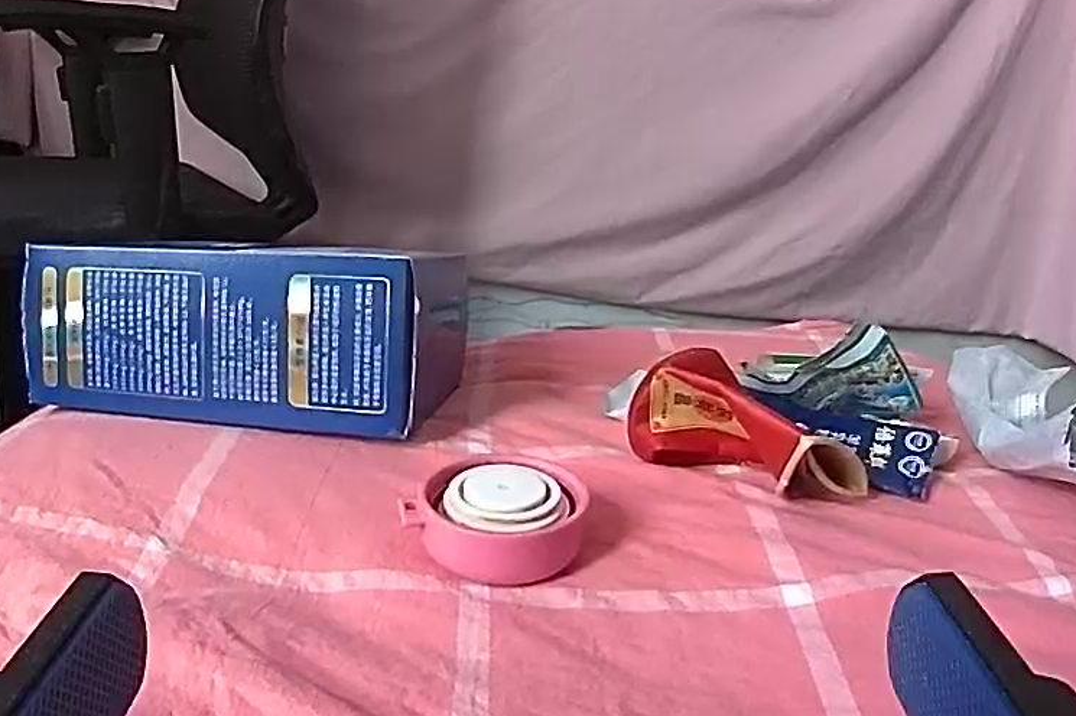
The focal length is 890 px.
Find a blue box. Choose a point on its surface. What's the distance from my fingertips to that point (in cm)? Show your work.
Where the fingertips would meet: at (505, 560), depth ≈ 13.1 cm
Blue box: at (330, 341), depth ≈ 35.0 cm
Ahead = object depth − fingertip depth = 35.0 − 13.1 = 21.9 cm
Right of the fingertips ≈ -7.0 cm
Down from the fingertips ≈ -3.0 cm
Straight-line distance = √(ahead² + right² + down²) = √(21.9² + (-7.0)² + (-3.0)²) = 23.2 cm
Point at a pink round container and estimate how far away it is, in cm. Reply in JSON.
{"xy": [522, 556], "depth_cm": 26.9}
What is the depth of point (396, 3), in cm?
116.2
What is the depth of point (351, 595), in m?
0.258
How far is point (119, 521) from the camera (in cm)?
27.6
